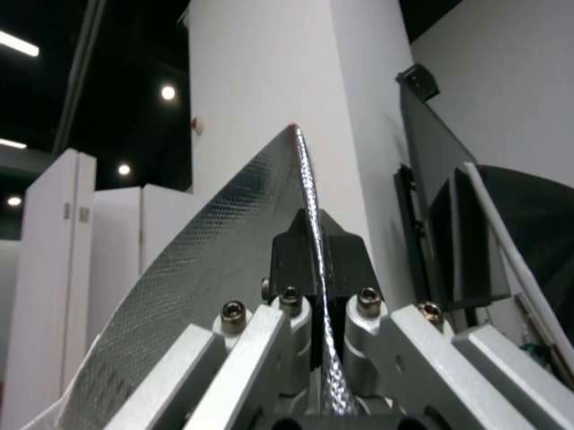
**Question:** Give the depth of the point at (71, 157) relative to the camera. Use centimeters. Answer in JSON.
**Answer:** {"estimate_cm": 110.3}

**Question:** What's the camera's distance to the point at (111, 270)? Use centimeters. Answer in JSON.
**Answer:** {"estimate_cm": 128.6}

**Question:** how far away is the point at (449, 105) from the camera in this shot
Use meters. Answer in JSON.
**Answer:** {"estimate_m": 2.843}

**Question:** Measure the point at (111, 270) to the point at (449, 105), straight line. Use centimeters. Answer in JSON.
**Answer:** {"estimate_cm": 300.6}

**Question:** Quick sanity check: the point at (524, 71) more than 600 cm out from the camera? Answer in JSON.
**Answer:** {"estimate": false}

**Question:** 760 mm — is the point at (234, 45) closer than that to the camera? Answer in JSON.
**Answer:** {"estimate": false}

